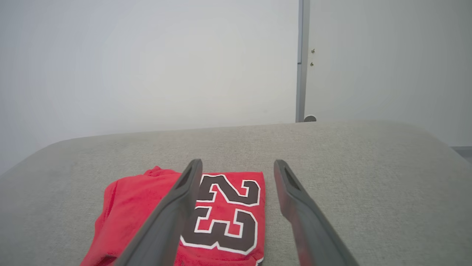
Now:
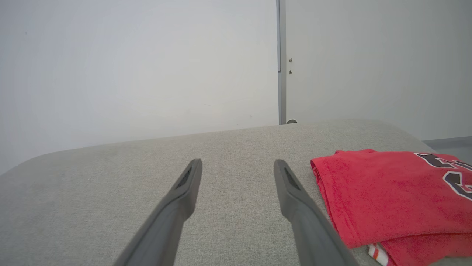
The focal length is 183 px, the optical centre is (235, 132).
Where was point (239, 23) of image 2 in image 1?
[255, 10]
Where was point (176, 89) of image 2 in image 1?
[189, 80]
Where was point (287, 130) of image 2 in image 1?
[301, 130]
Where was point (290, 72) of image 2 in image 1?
[311, 64]
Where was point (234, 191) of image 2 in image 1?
hidden
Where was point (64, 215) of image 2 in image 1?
[71, 206]
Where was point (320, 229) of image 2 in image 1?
on the gripper
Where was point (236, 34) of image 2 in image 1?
[252, 23]
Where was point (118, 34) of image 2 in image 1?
[131, 23]
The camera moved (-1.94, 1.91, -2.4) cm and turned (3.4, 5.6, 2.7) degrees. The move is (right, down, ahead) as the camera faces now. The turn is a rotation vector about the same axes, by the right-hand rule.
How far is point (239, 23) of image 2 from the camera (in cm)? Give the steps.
Same point in image 1: (255, 10)
Lens distortion: small
Without the rotation = (255, 10) rotated by (-3.4, -5.6, -2.7) degrees = (231, 25)
Shift in x = 231 - 239 = -8 px, too small to triangulate
Depth by eye ≈ 53.0 cm
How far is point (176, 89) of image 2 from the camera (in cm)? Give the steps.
Same point in image 1: (189, 80)
Lens distortion: small
Without the rotation = (189, 80) rotated by (-3.4, -5.6, -2.7) degrees = (168, 93)
Shift in x = 168 - 176 = -8 px, too small to triangulate
Depth by eye ≈ 63.2 cm
